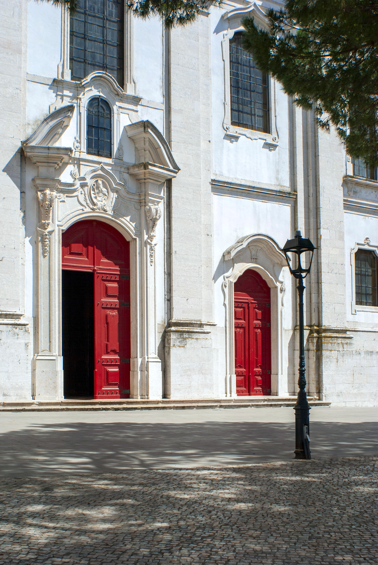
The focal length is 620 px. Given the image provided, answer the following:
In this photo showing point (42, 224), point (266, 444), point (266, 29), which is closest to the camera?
point (266, 444)

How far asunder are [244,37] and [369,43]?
1.98 metres

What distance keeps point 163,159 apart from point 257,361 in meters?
6.20

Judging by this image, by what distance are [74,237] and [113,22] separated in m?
5.59

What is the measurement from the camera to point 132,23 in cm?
1554

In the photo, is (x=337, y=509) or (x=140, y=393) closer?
(x=337, y=509)

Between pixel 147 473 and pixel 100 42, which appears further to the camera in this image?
pixel 100 42

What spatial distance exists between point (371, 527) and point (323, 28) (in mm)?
7123

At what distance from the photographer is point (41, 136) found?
1361 cm

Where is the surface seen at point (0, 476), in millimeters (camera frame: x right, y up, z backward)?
(-1810, -1860, -5977)

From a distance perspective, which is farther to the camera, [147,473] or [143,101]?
[143,101]

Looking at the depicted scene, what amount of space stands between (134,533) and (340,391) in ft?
47.5

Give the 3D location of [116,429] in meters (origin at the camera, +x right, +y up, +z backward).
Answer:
(-1.14, -2.30, -9.77)

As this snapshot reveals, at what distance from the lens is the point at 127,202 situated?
595 inches

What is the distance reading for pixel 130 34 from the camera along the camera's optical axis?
610 inches

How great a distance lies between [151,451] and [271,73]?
5858 millimetres

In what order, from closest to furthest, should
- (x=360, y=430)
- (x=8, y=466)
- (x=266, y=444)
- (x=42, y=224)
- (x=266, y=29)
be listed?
1. (x=8, y=466)
2. (x=266, y=444)
3. (x=360, y=430)
4. (x=42, y=224)
5. (x=266, y=29)

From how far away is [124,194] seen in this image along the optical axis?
1502 centimetres

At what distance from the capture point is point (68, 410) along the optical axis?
41.7 ft

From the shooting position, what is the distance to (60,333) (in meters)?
13.7

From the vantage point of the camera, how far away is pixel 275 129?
1819cm

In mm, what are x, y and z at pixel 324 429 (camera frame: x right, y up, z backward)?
(2357, -2547, -10797)

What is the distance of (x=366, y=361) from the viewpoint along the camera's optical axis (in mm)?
18781
